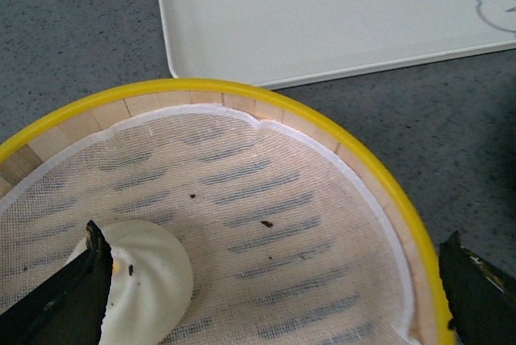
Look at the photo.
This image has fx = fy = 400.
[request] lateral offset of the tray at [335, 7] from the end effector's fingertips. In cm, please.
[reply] 7.4 centimetres right
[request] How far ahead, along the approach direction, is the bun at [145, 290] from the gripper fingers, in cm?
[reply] 3.4 centimetres
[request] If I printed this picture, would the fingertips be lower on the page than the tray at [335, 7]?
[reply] yes
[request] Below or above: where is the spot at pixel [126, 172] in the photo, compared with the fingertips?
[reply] above
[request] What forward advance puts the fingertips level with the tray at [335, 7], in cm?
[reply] 27.1 centimetres
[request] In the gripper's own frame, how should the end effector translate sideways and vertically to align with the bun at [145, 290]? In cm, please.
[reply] 4.4 centimetres left; 4.9 centimetres down
